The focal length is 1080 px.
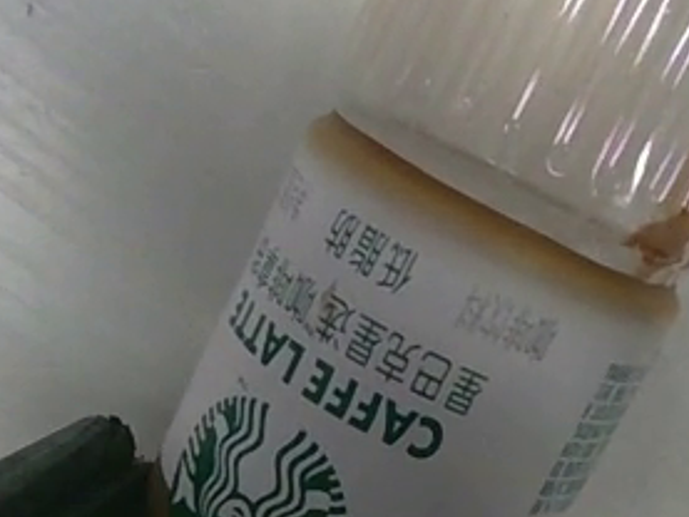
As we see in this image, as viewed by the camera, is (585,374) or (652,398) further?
(652,398)

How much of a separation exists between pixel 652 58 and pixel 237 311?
0.182 feet

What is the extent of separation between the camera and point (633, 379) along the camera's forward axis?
12.4 cm

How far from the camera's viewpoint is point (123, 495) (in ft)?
0.466

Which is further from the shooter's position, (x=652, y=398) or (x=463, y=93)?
(x=652, y=398)

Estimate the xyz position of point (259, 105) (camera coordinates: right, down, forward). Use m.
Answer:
(-0.012, -0.022, 0.161)

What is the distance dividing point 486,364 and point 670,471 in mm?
76

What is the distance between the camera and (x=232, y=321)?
0.130 m

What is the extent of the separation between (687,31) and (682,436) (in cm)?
8.5

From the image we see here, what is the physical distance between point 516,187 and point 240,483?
0.152ft

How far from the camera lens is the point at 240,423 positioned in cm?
12.5

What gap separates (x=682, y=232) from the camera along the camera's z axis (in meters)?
0.118

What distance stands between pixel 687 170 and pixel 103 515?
82mm

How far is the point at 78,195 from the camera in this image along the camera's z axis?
16.4 cm

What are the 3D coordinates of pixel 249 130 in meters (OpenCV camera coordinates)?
(-0.013, -0.019, 0.162)

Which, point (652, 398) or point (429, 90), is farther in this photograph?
point (652, 398)

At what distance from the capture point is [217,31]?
159 mm

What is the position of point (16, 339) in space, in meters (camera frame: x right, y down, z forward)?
(-0.049, 0.012, 0.169)

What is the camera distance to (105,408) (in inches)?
6.76

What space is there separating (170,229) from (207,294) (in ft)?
0.037

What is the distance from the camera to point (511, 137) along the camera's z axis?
113 millimetres
